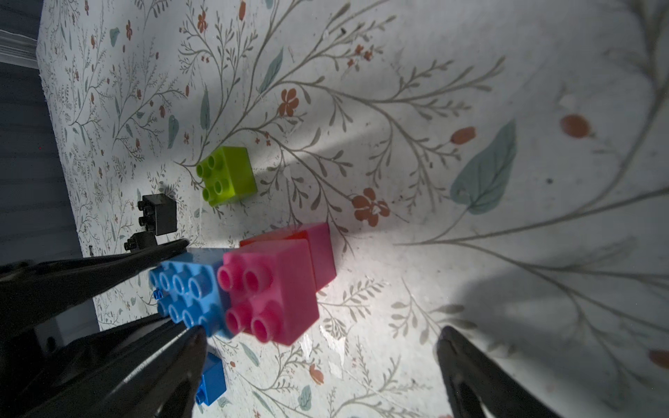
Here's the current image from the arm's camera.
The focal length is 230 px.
[INFO] the lime green brick seen at <224, 170> distance along gripper axis (cm): 8.3
[INFO] the pink brick seen at <266, 273> horizontal side vs hand: left
[INFO] the lime green brick seen at <224, 170> left-right offset from the gripper axis (cm): left by 6.7
[INFO] the pink brick seen at <266, 273> vertical displacement from end effector boresight, wrist camera (cm): up by 2.7
[INFO] Wrist camera up/down from the gripper axis toward the lime green brick seen at <224, 170>: up
